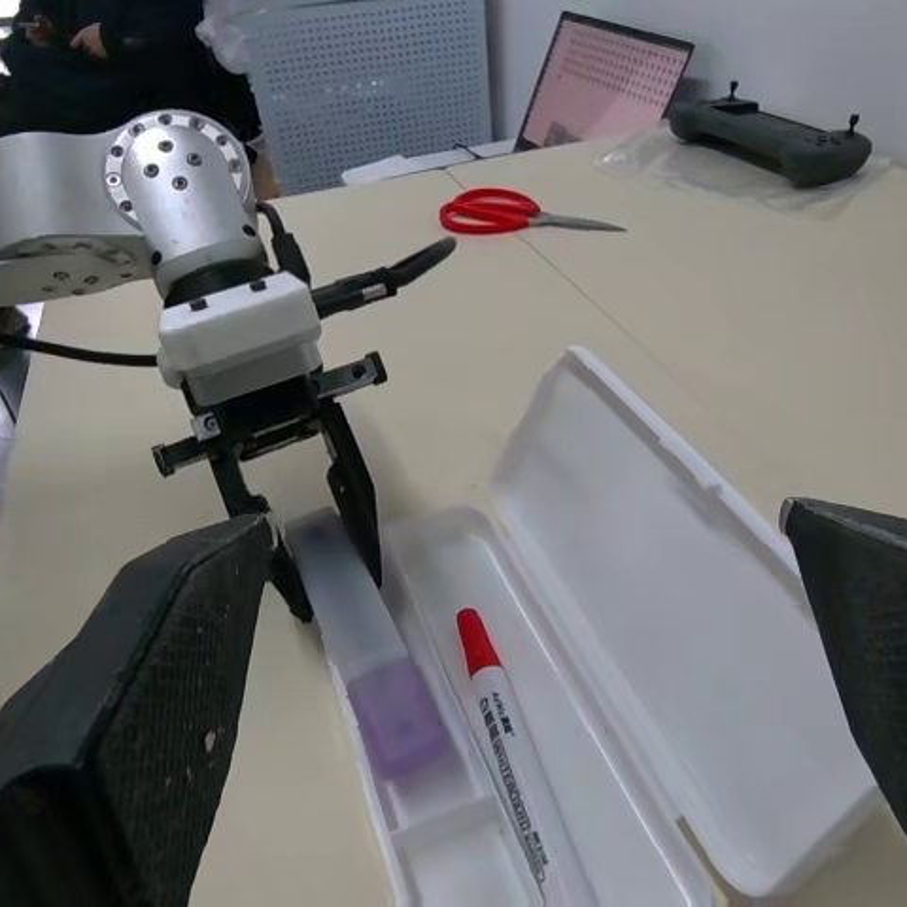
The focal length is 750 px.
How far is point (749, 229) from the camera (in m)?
0.63
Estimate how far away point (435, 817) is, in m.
0.25
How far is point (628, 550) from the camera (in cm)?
27.8
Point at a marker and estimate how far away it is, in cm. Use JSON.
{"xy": [516, 770], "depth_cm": 26.3}
